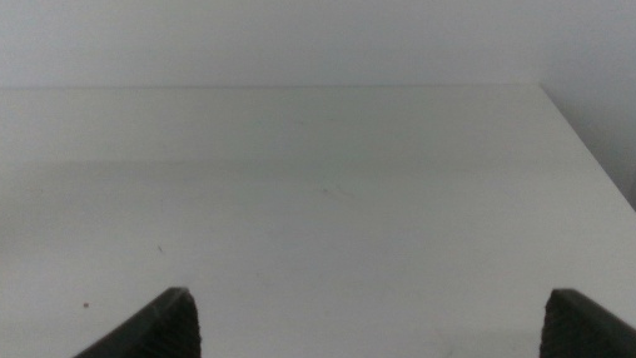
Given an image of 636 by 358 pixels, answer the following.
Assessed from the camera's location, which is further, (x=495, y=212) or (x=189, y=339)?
(x=495, y=212)

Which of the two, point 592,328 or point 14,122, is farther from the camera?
point 14,122

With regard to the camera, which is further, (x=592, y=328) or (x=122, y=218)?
(x=122, y=218)

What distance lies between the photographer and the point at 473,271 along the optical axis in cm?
36.1

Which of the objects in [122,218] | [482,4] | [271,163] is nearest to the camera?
[122,218]

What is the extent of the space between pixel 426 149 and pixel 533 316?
0.215 m

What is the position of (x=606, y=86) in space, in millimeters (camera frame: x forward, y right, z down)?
(630, 325, -104)

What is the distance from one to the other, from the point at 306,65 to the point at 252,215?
25.3cm

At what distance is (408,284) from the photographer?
35.2 cm

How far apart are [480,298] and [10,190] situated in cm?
38.1

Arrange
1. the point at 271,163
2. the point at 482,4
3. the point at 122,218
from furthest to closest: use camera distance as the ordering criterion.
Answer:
the point at 482,4
the point at 271,163
the point at 122,218

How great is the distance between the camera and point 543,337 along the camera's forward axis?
11.7 cm

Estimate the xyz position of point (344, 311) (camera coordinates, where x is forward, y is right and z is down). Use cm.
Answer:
(33.4, 1.6, 7.8)

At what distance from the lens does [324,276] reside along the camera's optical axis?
36.3cm

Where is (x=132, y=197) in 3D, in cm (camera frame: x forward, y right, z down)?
(45.9, -14.9, 1.5)

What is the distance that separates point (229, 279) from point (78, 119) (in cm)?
32.9

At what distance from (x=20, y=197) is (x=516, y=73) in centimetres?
50.4

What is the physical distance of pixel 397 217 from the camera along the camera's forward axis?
16.46 inches

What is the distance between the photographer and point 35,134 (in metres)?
0.568

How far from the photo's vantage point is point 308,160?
501 mm

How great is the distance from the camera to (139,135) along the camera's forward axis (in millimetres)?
559

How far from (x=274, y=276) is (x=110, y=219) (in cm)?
14.7

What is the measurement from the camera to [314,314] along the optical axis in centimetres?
33.3
